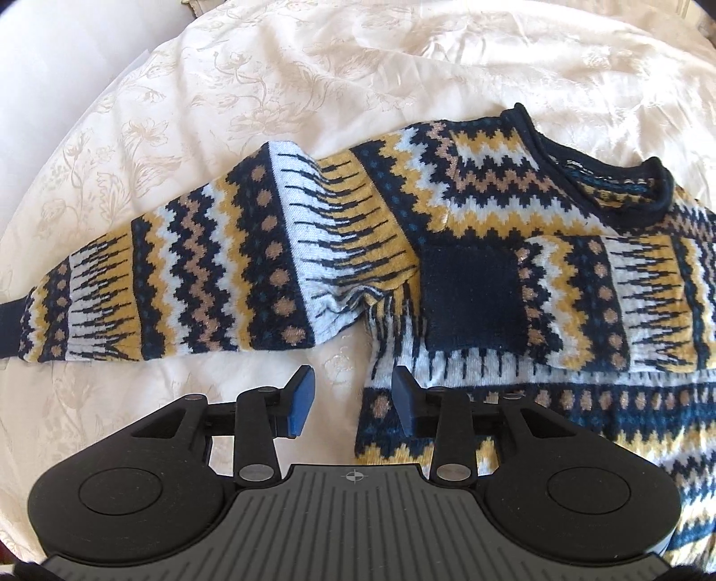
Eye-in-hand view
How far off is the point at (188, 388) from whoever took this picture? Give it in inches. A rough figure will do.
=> about 8 in
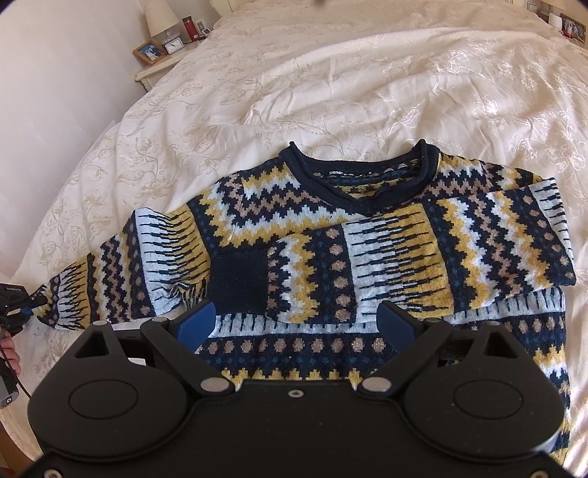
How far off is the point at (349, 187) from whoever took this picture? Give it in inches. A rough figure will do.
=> about 12 in
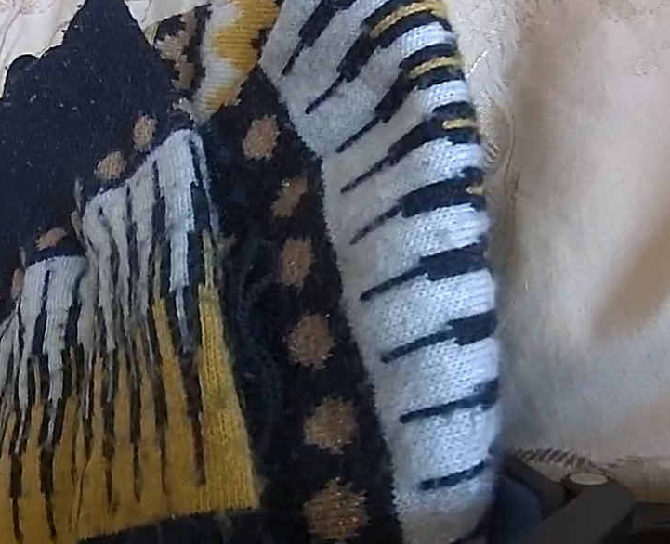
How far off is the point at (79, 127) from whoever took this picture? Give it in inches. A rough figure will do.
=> about 8 in
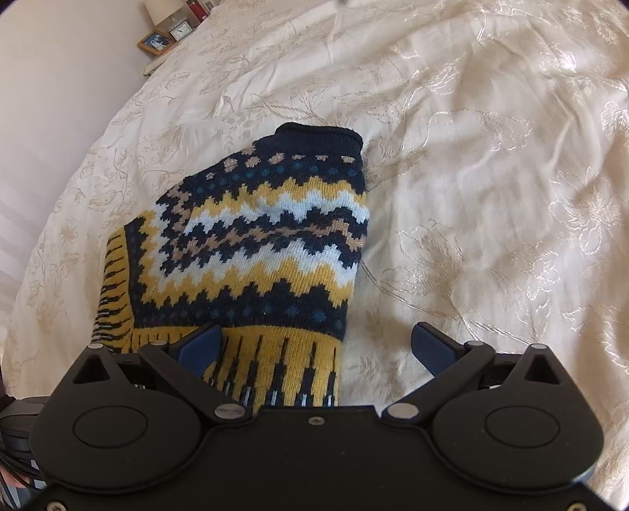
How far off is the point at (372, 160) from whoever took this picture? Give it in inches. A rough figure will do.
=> about 8 in
